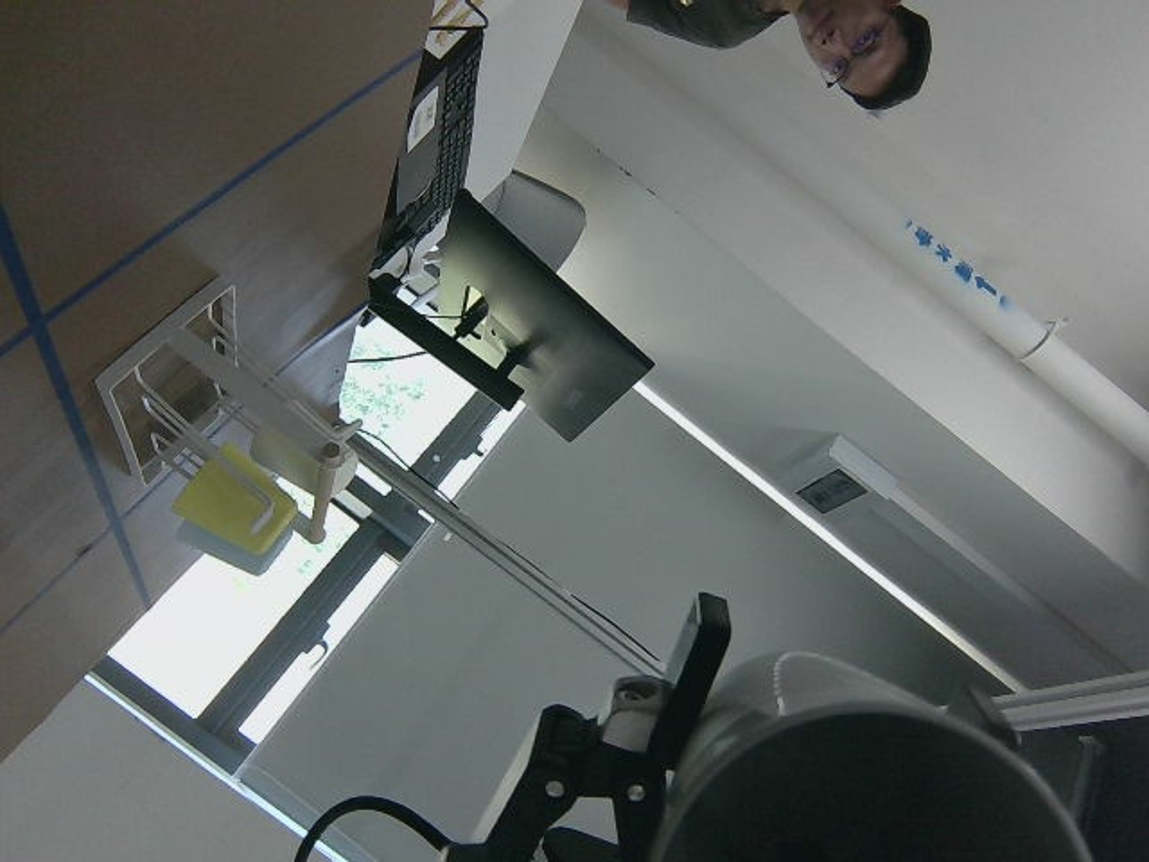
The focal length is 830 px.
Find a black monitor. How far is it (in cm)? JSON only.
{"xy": [516, 333], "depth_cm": 118.9}
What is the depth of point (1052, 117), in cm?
230.9
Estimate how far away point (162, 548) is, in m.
1.049
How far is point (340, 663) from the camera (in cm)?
238.2
